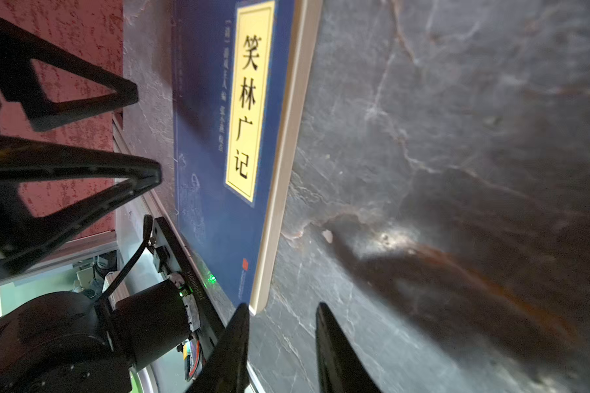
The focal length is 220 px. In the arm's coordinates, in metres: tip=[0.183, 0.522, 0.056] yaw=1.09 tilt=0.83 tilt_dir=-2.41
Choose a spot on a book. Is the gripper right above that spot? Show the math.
Book: at (244, 45)
Where the gripper would land: (326, 280)
Offset right in the image: about -0.044 m
Offset up in the image: about 0.115 m
Image right, in the arm's axes = (cos(yaw), sin(yaw)) = (cos(1.09), sin(1.09)) = (0.462, 0.887)
Image up, in the arm's axes = (-sin(yaw), cos(yaw)) = (-0.887, 0.462)
Move = offset right * image right + offset up * image up = -0.044 * (0.462, 0.887) + 0.115 * (-0.887, 0.462) = (-0.122, 0.014) m
Goal = tip + move = (0.183, 0.522) + (-0.122, 0.014) = (0.061, 0.536) m
Length of the move = sqrt((-0.122)^2 + 0.014^2) = 0.123 m
Lined up (within 0.02 m)? 0.123 >= 0.02, so no
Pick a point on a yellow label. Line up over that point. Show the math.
Yellow label: at (255, 17)
Where the gripper would land: (326, 280)
Offset right in the image: about -0.034 m
Offset up in the image: about 0.124 m
Image right, in the arm's axes = (cos(yaw), sin(yaw)) = (cos(1.09), sin(1.09)) = (0.462, 0.887)
Image up, in the arm's axes = (-sin(yaw), cos(yaw)) = (-0.887, 0.462)
Move = offset right * image right + offset up * image up = -0.034 * (0.462, 0.887) + 0.124 * (-0.887, 0.462) = (-0.126, 0.027) m
Goal = tip + move = (0.183, 0.522) + (-0.126, 0.027) = (0.057, 0.549) m
Length of the move = sqrt((-0.126)^2 + 0.027^2) = 0.129 m
Lined up before the move (within 0.02 m)? 0.129 >= 0.02, so no
